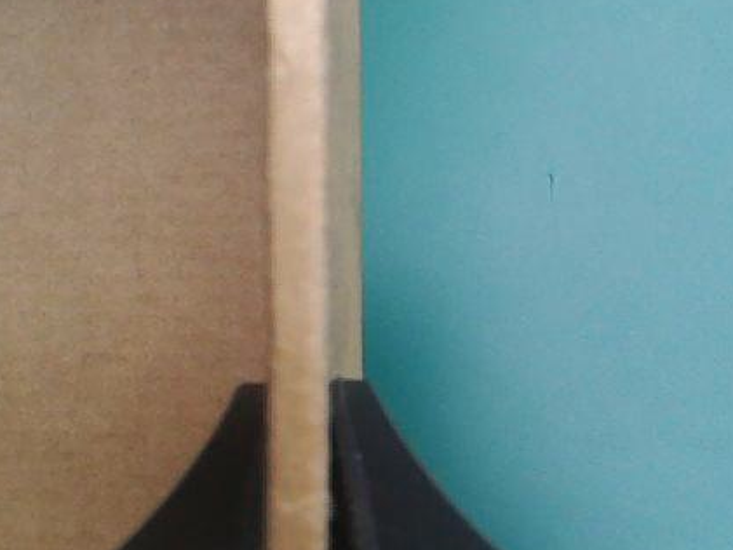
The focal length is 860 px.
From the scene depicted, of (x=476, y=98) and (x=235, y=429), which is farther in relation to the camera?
(x=476, y=98)

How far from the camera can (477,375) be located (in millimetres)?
353

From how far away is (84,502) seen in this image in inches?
6.83

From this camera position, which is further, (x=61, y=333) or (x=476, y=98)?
(x=476, y=98)

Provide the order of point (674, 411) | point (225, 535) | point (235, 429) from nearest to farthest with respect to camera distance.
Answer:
point (225, 535), point (235, 429), point (674, 411)

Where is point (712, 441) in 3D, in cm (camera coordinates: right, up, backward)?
(12.6, -6.0, -33.6)

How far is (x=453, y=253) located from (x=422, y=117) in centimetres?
6.4

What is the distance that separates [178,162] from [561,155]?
9.28 inches

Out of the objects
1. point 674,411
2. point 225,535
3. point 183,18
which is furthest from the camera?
point 674,411

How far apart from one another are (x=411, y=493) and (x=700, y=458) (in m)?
0.27

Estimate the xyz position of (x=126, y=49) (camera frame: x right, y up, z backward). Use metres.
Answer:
(-0.048, 0.045, -0.167)

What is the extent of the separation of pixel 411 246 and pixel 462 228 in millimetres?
22

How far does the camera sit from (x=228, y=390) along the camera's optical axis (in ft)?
0.57

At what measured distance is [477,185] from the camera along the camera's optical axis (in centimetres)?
37.2

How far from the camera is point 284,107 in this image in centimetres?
8.3

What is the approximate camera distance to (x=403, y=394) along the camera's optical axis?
35.5 cm

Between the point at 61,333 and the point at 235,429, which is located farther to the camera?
the point at 61,333

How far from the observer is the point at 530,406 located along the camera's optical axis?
347 mm

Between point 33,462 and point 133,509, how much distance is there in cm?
2.2

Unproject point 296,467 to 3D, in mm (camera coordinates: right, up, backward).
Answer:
(-7, -19, -87)

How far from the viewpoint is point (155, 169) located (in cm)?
16.9

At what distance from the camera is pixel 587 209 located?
1.191 ft

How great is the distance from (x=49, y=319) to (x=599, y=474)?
23.5cm
